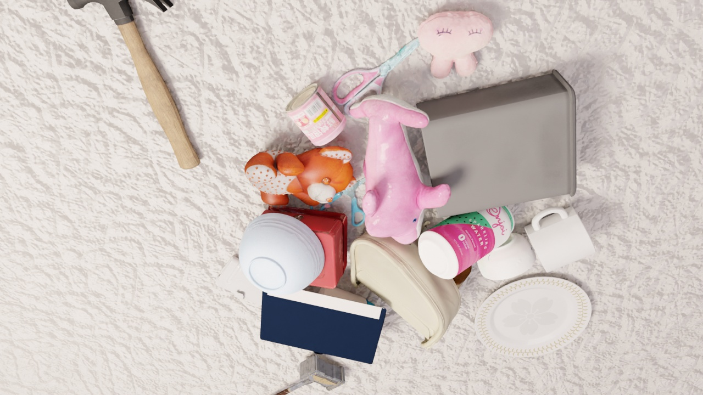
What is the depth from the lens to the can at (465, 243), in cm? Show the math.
Edge pixels: (423, 264), (510, 212)
True size across the view ≈ 17.4 cm
Size in the image = √((510 − 423)² + (264 − 212)²) = 101 px
Focal length ≈ 500 px
Depth = focal length × true size / size in the image = 500 × 17.4 / 101 = 86.1 cm
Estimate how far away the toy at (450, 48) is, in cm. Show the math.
Edge pixels: (417, 35), (492, 35)
True size across the view ≈ 11.1 cm
Size in the image = 492 − 417 = 75 px
Depth = focal length × true size / size in the image = 500 × 11.1 / 75 = 74.0 cm
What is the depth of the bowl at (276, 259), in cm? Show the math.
Edge pixels: (238, 254), (324, 254)
True size across the view ≈ 14.4 cm
Size in the image = 324 − 238 = 86 px
Depth = focal length × true size / size in the image = 500 × 14.4 / 86 = 83.7 cm
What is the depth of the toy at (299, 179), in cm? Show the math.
Edge pixels: (245, 176), (352, 167)
True size across the view ≈ 17.8 cm
Size in the image = √((352 − 245)² + (176 − 167)²) = 107 px
Depth = focal length × true size / size in the image = 500 × 17.8 / 107 = 83.2 cm
